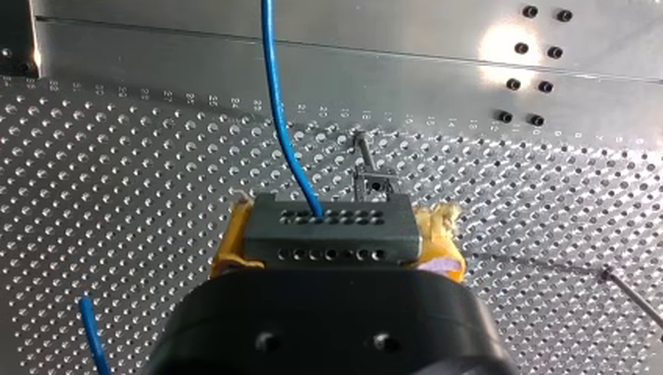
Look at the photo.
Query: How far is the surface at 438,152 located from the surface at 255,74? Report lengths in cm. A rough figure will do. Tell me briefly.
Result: About 18 cm, straight-line.
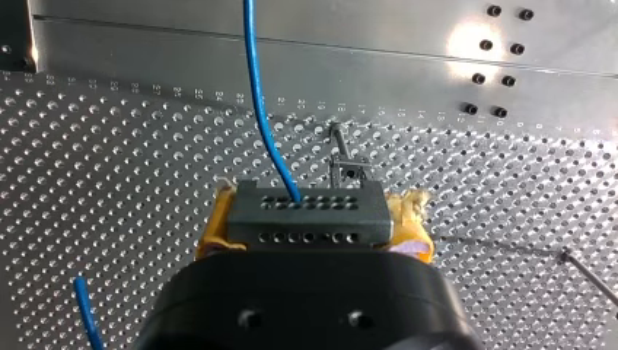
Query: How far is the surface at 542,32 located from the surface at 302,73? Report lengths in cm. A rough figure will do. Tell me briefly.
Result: About 23 cm, straight-line.
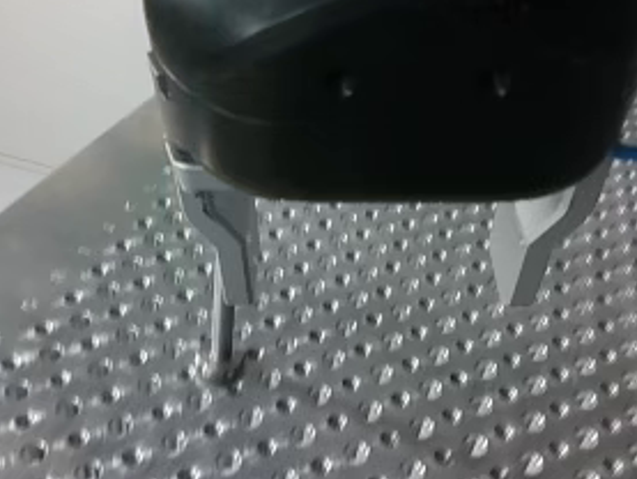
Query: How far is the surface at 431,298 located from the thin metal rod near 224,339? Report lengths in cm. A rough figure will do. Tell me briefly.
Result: About 11 cm, straight-line.
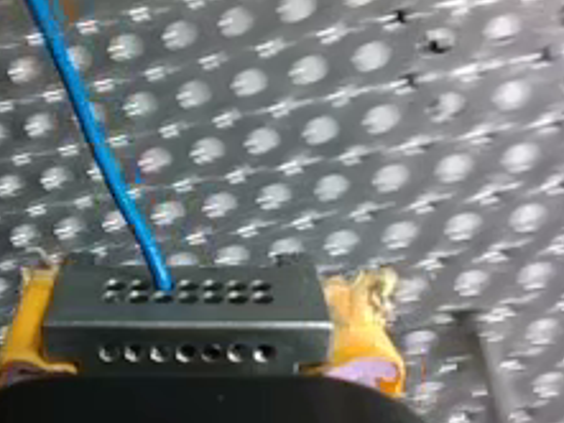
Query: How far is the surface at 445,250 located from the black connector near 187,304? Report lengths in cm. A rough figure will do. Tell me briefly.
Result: About 17 cm, straight-line.
